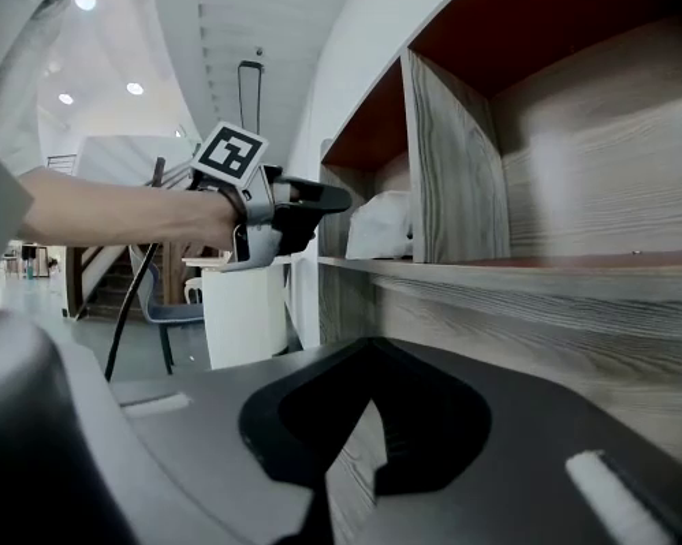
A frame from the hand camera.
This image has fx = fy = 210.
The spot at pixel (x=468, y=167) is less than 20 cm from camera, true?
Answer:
yes
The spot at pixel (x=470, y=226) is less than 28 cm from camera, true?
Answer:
yes
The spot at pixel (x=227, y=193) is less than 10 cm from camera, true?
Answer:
no
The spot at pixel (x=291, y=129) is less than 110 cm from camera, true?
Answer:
no
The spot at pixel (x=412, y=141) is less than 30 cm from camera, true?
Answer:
yes
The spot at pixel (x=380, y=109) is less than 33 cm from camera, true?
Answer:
yes
